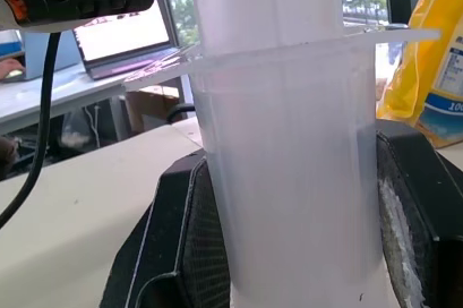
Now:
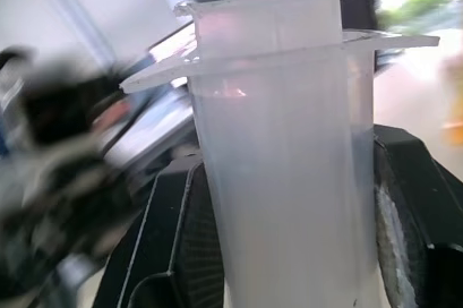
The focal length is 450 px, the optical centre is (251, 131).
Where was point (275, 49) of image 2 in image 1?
moved
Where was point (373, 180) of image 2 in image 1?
on the gripper
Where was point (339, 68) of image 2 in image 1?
moved
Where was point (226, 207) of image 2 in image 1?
moved
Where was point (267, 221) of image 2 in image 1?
moved
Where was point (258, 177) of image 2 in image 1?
moved
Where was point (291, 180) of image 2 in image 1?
moved
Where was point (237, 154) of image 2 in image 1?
moved
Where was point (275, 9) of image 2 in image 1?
moved
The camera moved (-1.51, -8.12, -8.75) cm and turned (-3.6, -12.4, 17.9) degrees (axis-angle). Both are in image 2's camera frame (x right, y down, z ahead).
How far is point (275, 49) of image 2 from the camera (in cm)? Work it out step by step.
Match in image 1: it moved, so can't triangulate
Depth by eye ≈ 7.3 cm
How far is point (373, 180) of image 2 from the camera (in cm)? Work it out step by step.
Match in image 1: it moves with the camera, so can't triangulate
Depth by eye ≈ 8.3 cm
